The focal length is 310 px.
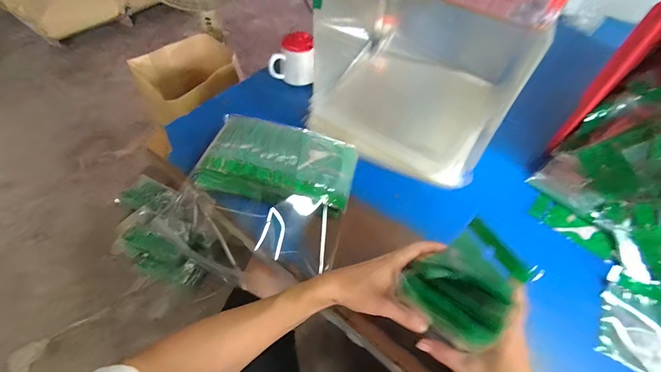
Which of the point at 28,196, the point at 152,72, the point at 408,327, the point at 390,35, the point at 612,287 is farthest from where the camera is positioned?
the point at 28,196

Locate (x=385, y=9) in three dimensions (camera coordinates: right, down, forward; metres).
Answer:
(0.136, -0.436, 0.774)

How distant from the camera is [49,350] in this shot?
108.8 cm

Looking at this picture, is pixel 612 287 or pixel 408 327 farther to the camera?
pixel 612 287

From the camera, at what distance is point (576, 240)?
533mm

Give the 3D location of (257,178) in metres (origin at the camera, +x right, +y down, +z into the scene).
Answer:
(-0.122, -0.012, 0.515)

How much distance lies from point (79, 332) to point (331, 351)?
0.924m

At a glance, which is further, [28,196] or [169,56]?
[28,196]

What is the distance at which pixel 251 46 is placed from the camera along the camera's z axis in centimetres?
232.5

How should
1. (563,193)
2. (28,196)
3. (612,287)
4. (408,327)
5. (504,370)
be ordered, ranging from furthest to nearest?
(28,196) → (563,193) → (612,287) → (408,327) → (504,370)

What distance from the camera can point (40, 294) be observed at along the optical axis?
1275 millimetres

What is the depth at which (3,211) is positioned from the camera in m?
1.398

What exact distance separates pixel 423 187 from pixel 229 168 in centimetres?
35.3

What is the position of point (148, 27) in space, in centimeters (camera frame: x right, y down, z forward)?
(-131.8, -114.7, 221.5)

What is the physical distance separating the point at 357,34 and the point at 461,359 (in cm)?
71.9

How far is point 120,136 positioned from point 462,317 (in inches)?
71.40

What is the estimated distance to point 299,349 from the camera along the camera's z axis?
43.34 inches

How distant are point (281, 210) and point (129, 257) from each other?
1081mm

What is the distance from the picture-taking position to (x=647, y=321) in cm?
45.4

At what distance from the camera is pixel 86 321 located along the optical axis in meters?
1.135

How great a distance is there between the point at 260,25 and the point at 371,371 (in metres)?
2.244

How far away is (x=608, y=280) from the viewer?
0.480 meters

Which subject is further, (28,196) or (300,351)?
(28,196)
